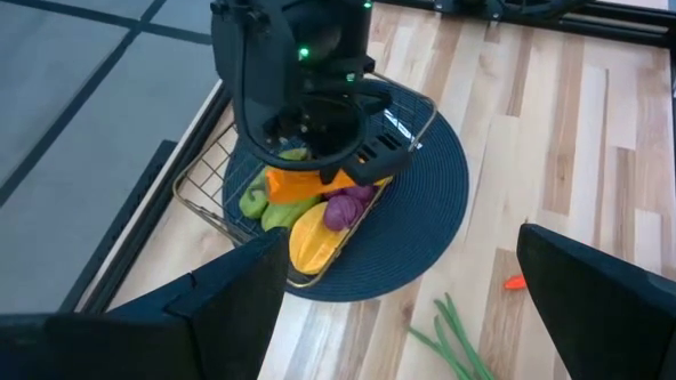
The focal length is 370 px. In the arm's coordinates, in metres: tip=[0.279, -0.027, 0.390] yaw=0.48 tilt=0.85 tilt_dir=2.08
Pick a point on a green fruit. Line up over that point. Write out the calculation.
Green fruit: pixel (280, 216)
Where the gripper would land: (388, 348)
Gap right in the image ≈ -0.143 m
Gap up in the image ≈ 0.160 m
Image right, in the arm's axes = (cos(yaw), sin(yaw)) = (cos(0.48), sin(0.48)) = (0.887, 0.462)
Image up, in the arm's axes = (-sin(yaw), cos(yaw)) = (-0.462, 0.887)
Move = gap right × image right + gap up × image up = -0.143 × (0.887, 0.462) + 0.160 × (-0.462, 0.887) = (-0.201, 0.076) m
New position = tip + move = (0.279, -0.027) + (-0.201, 0.076) = (0.078, 0.049) m
Distance to move = √((-0.201)² + 0.076²) = 0.215 m
Lined up to begin with (within 0.02 m)? 0.215 ≥ 0.02, so no
